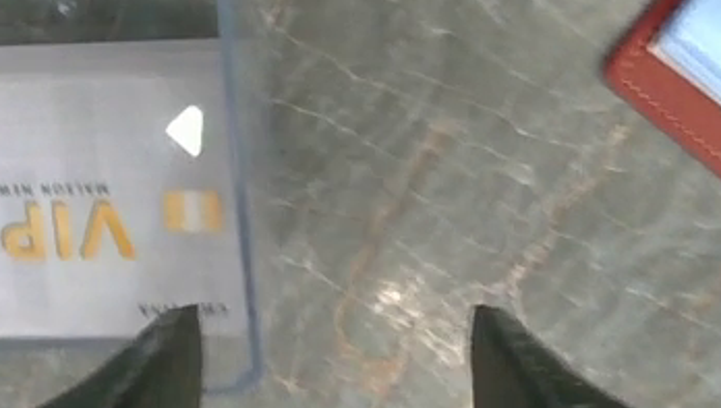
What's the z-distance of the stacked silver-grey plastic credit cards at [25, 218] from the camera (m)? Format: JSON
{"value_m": 0.18}
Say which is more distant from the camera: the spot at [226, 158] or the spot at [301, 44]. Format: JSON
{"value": "spot at [301, 44]"}
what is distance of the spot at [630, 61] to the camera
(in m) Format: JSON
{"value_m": 0.21}
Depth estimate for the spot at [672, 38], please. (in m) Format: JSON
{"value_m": 0.20}
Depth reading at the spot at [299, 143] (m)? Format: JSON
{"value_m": 0.22}
